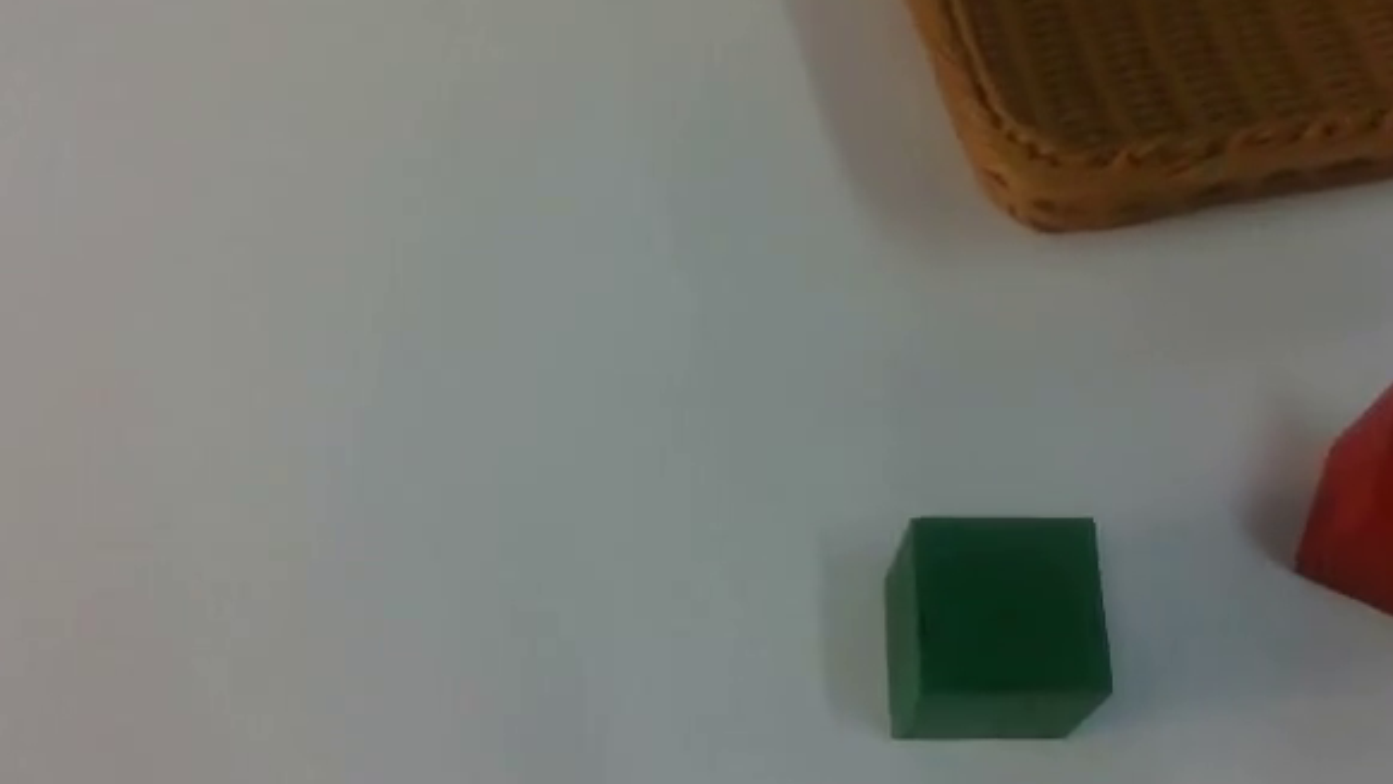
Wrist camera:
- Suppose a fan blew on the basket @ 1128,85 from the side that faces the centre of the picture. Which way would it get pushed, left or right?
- right
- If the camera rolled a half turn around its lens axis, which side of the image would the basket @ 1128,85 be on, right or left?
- left
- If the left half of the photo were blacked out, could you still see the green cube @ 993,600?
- yes
